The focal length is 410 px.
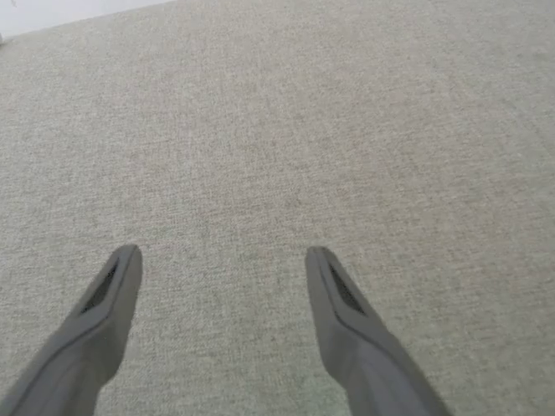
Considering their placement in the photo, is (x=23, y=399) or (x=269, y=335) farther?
(x=269, y=335)

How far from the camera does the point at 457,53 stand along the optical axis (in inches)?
10.16

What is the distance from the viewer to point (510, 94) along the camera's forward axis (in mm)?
229

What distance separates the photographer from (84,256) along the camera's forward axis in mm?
167

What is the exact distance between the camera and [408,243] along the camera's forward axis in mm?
169

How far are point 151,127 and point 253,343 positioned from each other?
13.1 centimetres

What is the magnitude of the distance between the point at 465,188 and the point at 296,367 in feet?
0.345

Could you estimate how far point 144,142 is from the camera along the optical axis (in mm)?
210

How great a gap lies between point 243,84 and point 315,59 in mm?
49

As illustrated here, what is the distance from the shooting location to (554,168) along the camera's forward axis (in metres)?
0.193

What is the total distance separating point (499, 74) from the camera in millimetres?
241

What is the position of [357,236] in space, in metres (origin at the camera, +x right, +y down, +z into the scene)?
(0.031, 0.011, 0.171)

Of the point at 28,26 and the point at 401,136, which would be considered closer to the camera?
the point at 401,136

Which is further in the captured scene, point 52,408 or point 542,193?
point 542,193

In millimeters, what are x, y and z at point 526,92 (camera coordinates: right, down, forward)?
(129, -60, 230)

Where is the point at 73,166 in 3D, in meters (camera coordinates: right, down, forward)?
(-0.105, -0.021, 0.200)

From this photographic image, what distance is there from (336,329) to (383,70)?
199mm

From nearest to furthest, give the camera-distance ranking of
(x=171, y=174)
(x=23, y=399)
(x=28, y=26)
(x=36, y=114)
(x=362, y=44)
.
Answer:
(x=23, y=399)
(x=171, y=174)
(x=36, y=114)
(x=362, y=44)
(x=28, y=26)

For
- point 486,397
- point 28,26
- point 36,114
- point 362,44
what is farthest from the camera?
point 28,26

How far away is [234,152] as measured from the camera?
0.202 m

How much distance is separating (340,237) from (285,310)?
0.039 m

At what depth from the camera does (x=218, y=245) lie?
0.169m

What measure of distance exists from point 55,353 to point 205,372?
0.079 metres
